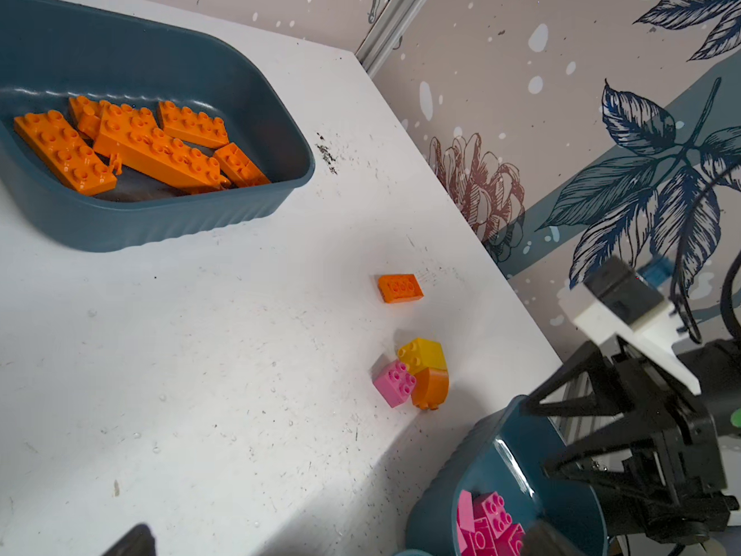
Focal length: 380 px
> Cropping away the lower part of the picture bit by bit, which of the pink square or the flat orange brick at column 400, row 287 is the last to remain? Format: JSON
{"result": "the flat orange brick"}
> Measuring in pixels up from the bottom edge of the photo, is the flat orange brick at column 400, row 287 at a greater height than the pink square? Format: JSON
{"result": "yes"}
